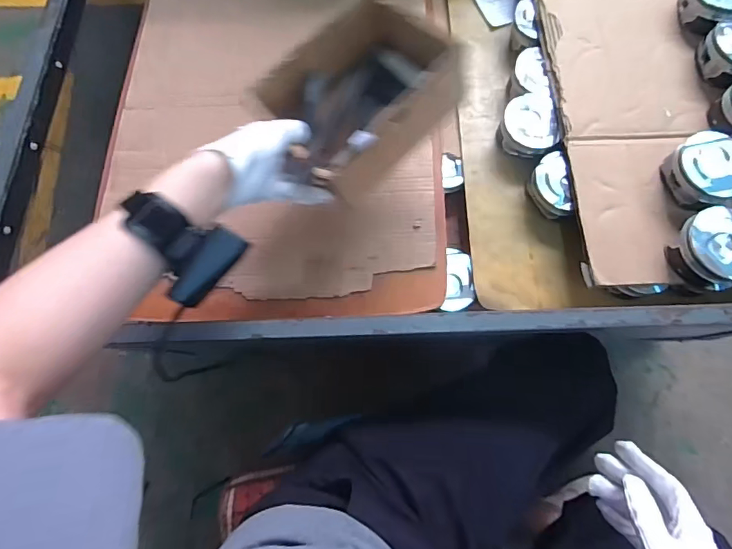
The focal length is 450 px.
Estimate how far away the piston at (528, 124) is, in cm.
65.7
